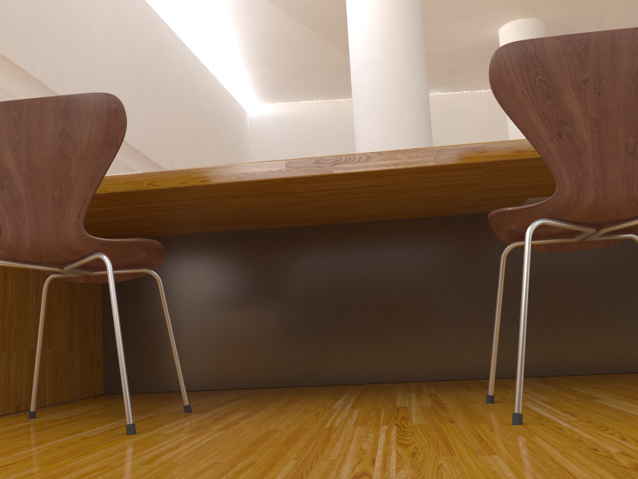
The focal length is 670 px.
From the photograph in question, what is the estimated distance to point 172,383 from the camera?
2368 millimetres

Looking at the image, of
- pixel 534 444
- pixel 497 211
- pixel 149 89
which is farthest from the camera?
pixel 149 89

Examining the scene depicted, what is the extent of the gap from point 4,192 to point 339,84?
6631 millimetres

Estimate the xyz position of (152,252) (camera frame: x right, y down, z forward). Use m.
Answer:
(-0.39, 0.03, 1.56)

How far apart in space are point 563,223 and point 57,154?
3.32 feet

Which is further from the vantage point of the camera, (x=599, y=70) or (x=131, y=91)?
(x=131, y=91)

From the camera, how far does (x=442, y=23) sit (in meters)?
6.38

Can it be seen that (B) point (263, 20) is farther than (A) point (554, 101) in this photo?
Yes

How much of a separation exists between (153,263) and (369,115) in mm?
2217

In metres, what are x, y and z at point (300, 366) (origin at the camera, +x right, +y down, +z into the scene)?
(-0.06, 0.44, 2.32)

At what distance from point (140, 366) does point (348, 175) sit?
118 cm

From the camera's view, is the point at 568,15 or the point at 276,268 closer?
the point at 276,268

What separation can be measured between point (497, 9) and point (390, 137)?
3235 mm

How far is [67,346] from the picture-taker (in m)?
2.16

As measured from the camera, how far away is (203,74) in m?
6.33

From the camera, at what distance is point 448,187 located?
6.17 feet

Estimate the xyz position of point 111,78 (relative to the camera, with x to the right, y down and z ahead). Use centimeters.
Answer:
(-128, -99, 412)

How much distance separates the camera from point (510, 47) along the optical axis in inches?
49.6

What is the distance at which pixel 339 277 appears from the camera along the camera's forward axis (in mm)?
2350

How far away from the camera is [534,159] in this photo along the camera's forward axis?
1.62 metres

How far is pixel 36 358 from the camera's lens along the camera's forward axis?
1.67 m

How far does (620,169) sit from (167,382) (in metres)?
1.69

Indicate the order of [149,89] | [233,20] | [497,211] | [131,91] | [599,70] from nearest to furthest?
1. [599,70]
2. [497,211]
3. [131,91]
4. [149,89]
5. [233,20]
